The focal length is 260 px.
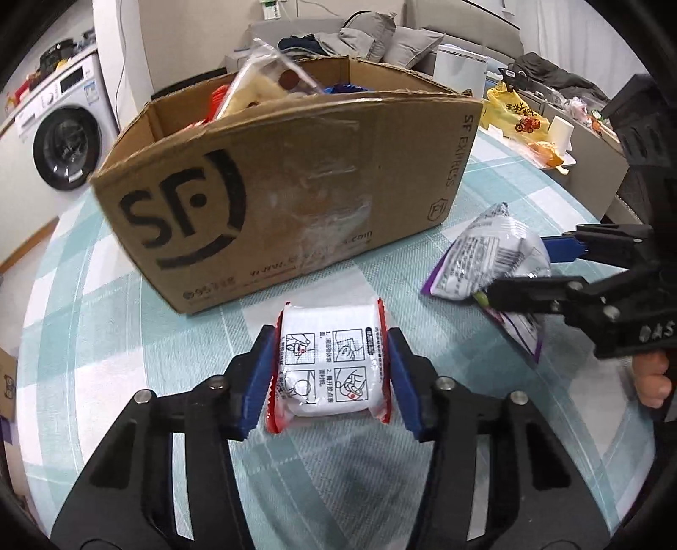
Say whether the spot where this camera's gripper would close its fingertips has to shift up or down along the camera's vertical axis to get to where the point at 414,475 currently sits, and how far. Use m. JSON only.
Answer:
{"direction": "down", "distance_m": 0.083}

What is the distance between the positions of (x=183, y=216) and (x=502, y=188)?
339mm

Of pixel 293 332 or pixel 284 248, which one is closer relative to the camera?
pixel 293 332

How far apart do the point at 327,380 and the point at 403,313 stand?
0.279 ft

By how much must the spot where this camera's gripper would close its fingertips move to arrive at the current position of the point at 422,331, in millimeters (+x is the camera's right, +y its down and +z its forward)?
(61, 8, 31)

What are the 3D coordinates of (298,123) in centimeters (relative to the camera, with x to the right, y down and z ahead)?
(-1.2, -5.5, 9.0)

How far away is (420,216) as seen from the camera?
0.591 feet

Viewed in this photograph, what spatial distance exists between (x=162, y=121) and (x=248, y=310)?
0.689 feet

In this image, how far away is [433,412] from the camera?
0.211 feet

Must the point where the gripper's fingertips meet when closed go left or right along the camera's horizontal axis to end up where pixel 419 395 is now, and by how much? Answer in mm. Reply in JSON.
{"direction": "right", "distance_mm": 28}

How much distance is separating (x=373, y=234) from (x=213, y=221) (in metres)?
0.10

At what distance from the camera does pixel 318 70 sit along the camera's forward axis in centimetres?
22.2

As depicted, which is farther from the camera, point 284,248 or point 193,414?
point 284,248

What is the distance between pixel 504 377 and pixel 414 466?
8.6 cm

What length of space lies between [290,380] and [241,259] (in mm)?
72

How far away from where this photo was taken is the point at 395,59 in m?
1.47

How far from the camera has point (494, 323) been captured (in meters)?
0.16

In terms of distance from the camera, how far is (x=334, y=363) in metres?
0.11

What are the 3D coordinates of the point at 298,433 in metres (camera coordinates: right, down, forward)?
(-0.018, 0.093, 0.123)

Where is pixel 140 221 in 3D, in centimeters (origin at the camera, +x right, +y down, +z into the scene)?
(-8.3, -2.0, 9.0)

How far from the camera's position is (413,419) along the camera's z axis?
0.07 meters

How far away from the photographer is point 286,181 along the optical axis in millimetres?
111

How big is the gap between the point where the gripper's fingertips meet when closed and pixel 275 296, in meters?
0.06

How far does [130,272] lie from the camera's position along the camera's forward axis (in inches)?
7.46

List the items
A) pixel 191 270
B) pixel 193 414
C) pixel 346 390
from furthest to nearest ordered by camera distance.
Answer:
pixel 191 270
pixel 346 390
pixel 193 414

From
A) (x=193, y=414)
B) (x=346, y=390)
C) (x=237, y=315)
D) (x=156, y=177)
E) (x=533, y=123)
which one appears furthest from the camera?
(x=533, y=123)

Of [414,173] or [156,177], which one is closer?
[156,177]
